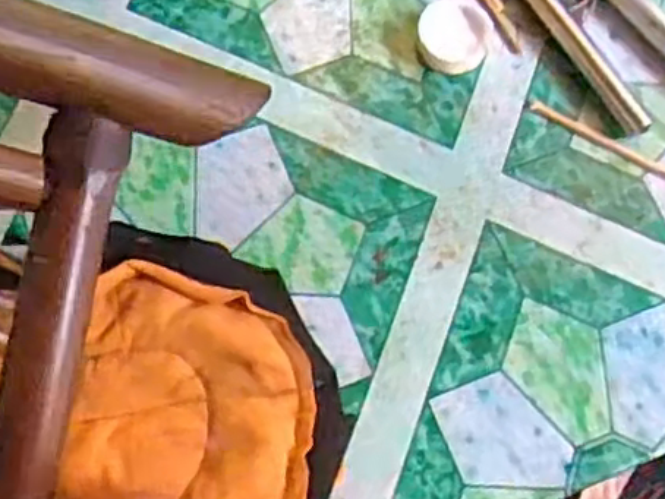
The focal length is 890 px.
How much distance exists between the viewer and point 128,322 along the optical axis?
1.113 feet

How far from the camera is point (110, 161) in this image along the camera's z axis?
0.295m

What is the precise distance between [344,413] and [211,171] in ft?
0.378

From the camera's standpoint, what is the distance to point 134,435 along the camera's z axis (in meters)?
0.329

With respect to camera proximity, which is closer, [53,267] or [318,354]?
[53,267]

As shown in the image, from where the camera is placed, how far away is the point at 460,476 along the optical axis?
1.115ft

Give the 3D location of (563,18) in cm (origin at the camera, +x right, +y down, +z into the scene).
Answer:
(10.3, -10.4, 40.1)

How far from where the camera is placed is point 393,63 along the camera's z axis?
0.396m

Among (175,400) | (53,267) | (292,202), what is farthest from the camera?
(292,202)

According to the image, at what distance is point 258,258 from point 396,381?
0.075 metres

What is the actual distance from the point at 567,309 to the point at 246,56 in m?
0.176

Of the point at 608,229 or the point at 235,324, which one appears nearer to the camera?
the point at 235,324

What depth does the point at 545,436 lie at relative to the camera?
346 millimetres

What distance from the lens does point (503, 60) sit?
39.7cm

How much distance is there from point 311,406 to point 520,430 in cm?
8.3

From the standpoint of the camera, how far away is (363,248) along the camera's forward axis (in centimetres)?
36.9

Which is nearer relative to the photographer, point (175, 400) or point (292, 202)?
point (175, 400)

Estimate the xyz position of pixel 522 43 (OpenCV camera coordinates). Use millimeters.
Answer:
(85, -92, 399)

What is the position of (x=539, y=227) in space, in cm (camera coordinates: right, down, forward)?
(8.7, -0.9, 37.5)

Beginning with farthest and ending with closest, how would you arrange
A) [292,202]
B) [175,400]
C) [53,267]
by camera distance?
[292,202]
[175,400]
[53,267]

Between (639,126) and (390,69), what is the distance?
0.110 m

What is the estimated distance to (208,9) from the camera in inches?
15.73

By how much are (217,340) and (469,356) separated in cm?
10.0
